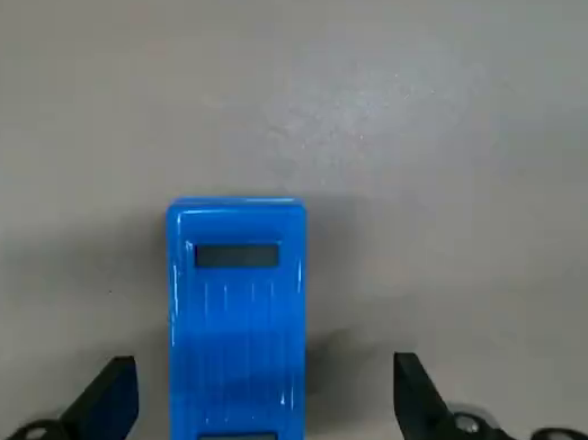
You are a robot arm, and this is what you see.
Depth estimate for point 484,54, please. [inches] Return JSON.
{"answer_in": 7.4}
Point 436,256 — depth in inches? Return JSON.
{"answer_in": 7.8}
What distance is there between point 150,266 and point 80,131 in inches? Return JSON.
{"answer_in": 2.6}
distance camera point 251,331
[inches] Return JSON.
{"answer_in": 6.4}
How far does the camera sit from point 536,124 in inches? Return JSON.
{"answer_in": 7.6}
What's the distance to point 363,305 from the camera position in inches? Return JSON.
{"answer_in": 7.8}
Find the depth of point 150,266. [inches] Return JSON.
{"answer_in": 7.6}
